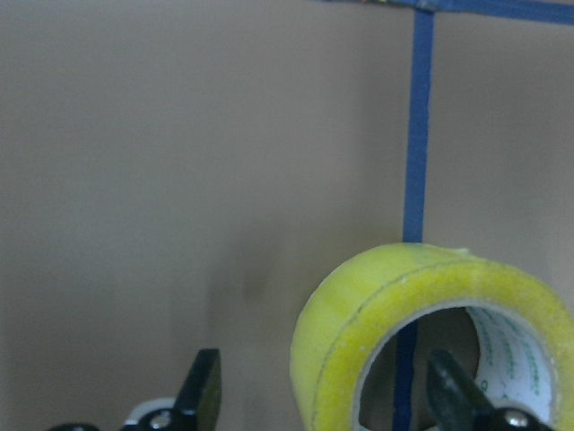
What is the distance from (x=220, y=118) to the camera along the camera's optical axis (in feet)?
0.60

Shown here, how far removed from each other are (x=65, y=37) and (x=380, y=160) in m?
0.15

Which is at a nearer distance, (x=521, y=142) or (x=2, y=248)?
(x=2, y=248)

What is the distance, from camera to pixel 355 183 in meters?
0.19

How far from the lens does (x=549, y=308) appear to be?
0.15m

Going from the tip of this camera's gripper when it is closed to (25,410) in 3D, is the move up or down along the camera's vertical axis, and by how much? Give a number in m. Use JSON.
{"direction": "down", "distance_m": 0.026}

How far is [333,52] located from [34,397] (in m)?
0.20

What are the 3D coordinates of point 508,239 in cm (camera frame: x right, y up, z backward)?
(10.8, -1.1, -20.5)

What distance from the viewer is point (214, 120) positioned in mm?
182

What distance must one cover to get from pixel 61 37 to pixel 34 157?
5.1 centimetres

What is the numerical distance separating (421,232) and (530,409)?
85 millimetres

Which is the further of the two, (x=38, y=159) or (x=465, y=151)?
(x=465, y=151)

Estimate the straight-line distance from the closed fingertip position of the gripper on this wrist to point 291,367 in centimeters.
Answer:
2.9

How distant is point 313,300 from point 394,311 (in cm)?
4.7

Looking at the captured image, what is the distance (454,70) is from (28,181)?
0.643 feet

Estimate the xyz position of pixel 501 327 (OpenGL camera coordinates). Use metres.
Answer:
(0.090, -0.047, -0.176)

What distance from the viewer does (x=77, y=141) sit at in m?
0.17

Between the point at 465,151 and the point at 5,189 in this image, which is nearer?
the point at 5,189

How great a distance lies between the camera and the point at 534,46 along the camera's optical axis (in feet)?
0.66

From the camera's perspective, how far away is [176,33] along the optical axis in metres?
0.18

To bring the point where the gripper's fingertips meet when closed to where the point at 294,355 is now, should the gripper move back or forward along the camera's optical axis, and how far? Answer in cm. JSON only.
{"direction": "forward", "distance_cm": 2.0}

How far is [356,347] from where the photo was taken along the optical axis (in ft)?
0.48

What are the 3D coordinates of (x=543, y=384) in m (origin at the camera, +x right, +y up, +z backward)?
(0.100, -0.066, -0.164)

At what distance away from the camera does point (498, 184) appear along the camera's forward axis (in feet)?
0.66

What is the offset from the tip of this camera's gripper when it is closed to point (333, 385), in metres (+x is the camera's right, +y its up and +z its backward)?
(0.003, -0.001, 0.015)
